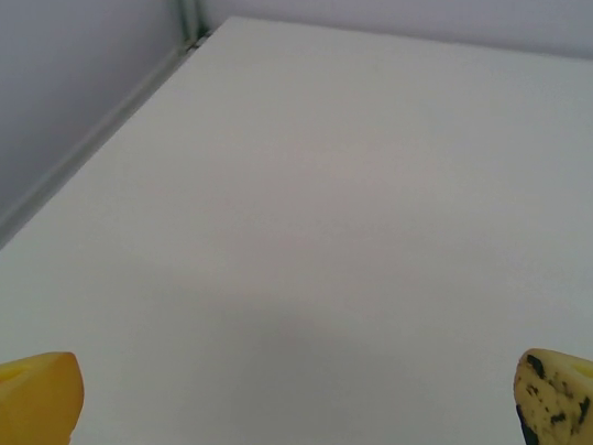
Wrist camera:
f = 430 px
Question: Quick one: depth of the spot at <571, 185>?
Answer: 31.0 centimeters.

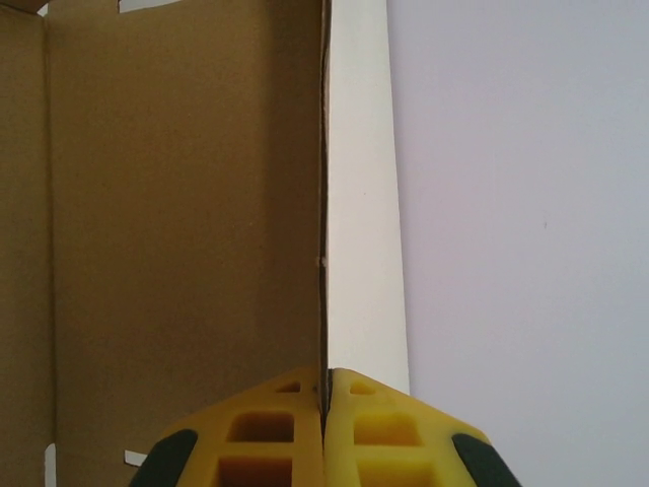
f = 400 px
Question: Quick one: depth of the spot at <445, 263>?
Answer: 52.3 centimeters.

